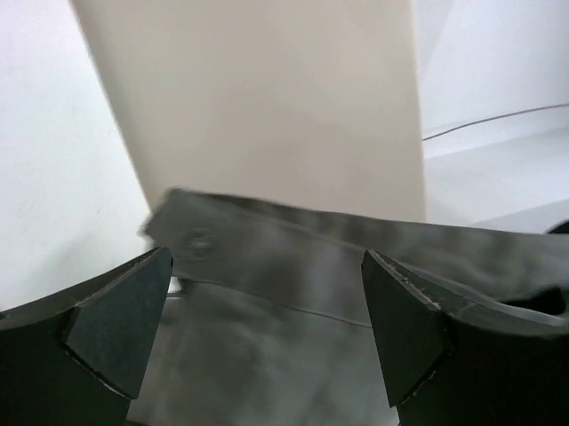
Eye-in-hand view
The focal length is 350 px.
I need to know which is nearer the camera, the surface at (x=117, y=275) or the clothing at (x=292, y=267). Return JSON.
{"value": "surface at (x=117, y=275)"}
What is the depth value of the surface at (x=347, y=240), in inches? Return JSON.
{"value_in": 8}
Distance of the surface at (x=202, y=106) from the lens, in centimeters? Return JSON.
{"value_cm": 62}
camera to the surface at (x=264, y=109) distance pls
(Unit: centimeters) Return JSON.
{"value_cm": 64}
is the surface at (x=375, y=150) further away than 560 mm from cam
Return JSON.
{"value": true}
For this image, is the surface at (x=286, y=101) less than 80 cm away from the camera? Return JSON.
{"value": true}
